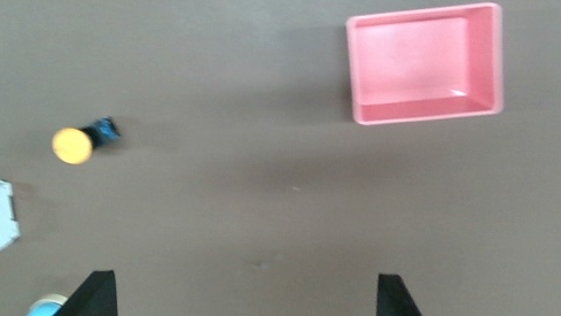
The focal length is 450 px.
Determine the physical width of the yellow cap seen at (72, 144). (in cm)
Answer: 4.3 cm
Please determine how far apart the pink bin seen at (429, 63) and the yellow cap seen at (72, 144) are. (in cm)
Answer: 40.4 cm
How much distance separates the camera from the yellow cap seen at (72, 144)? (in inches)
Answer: 18.5 in
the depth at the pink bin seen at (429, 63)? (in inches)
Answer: 20.0 in
